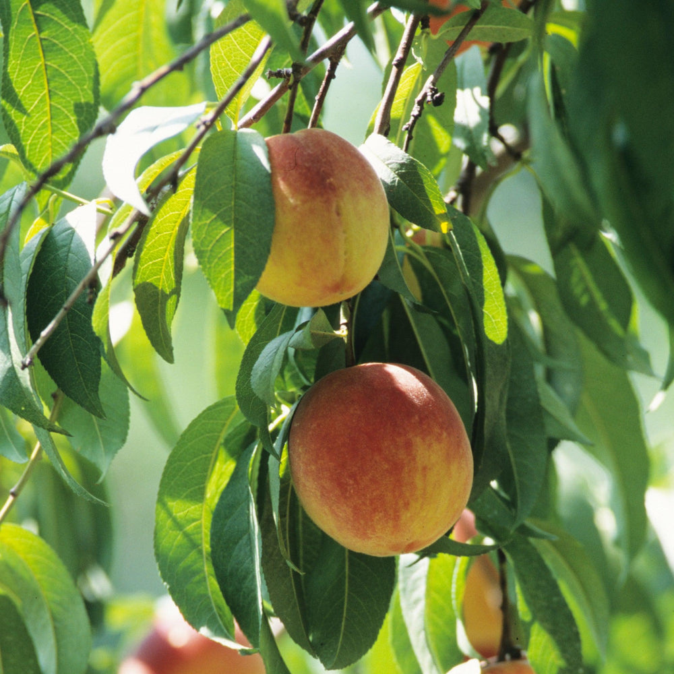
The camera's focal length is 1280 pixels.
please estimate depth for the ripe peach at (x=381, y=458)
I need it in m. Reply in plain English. Maybe 0.460 meters.
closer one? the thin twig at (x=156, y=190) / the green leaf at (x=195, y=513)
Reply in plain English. The thin twig is closer.
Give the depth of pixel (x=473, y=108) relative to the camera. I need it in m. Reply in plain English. 0.617 meters, roughly.
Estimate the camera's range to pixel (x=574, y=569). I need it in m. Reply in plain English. The depth is 0.643 meters.
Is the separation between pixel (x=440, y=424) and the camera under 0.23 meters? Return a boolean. false
